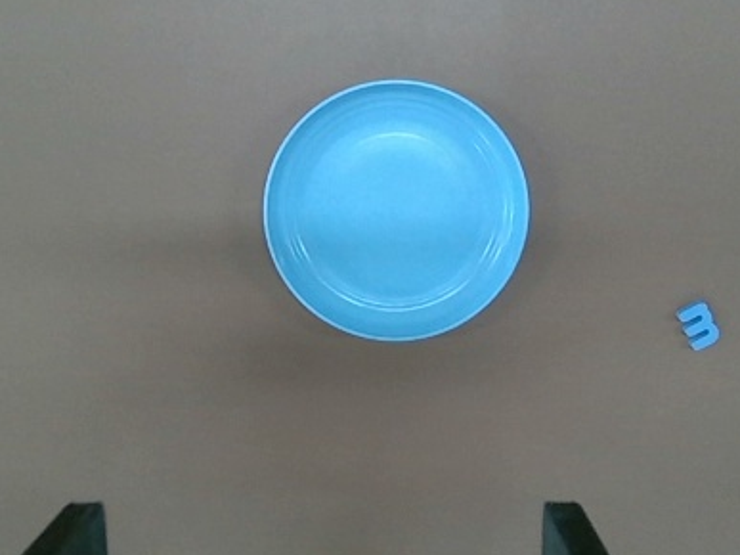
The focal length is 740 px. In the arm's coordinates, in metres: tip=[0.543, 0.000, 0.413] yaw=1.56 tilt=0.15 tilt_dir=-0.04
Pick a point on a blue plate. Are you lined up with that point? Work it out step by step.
Blue plate: pixel (394, 186)
Going straight down, the gripper lands at: (361, 190)
Gap right in the image ≈ 0.025 m
Gap up in the image ≈ 0.002 m
Image right, in the arm's axes = (cos(yaw), sin(yaw)) = (cos(1.56), sin(1.56)) = (0.011, 1.000)
Image up, in the arm's axes = (-sin(yaw), cos(yaw)) = (-1.000, 0.011)
Move = gap right × image right + gap up × image up = 0.025 × (0.011, 1.000) + 0.002 × (-1.000, 0.011) = (-0.002, 0.025) m
Target = tip + move = (0.543, 0.000) + (-0.002, 0.025) = (0.541, 0.025) m
Length of the move = √((-0.002)² + 0.025²) = 0.025 m
Lined up (within 0.02 m)? 0.025 ≥ 0.02, so no
